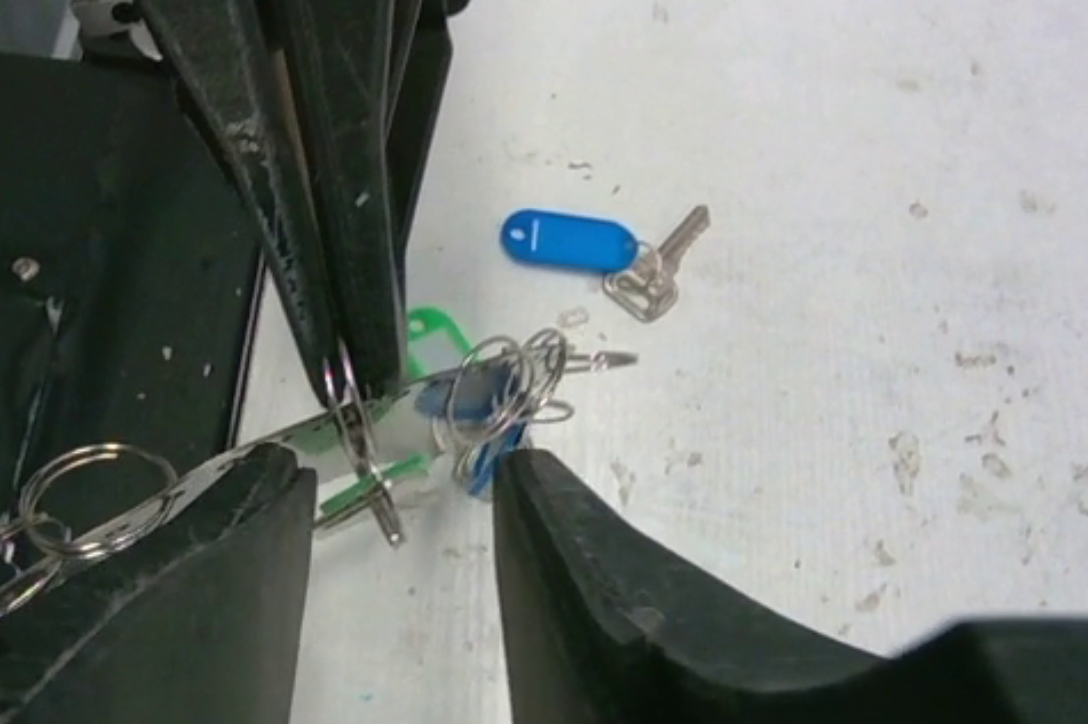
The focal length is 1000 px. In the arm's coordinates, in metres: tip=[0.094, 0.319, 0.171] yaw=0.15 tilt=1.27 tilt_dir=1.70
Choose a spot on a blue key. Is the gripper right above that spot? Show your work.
Blue key: pixel (564, 241)
Where the gripper would land: (373, 624)
Error right in the picture ≈ 0.067 m
Error up in the picture ≈ 0.133 m
Picture right, in the arm's axes = (cos(yaw), sin(yaw)) = (cos(0.15), sin(0.15)) = (0.989, 0.149)
Picture up, in the arm's axes = (-sin(yaw), cos(yaw)) = (-0.149, 0.989)
Move = error right * picture right + error up * picture up = 0.067 * (0.989, 0.149) + 0.133 * (-0.149, 0.989) = (0.046, 0.142) m
Goal = tip + move = (0.094, 0.319) + (0.046, 0.142) = (0.140, 0.461) m
Distance to move = sqrt(0.046^2 + 0.142^2) = 0.149 m
Lined up (within 0.02 m)? 0.149 >= 0.02, so no
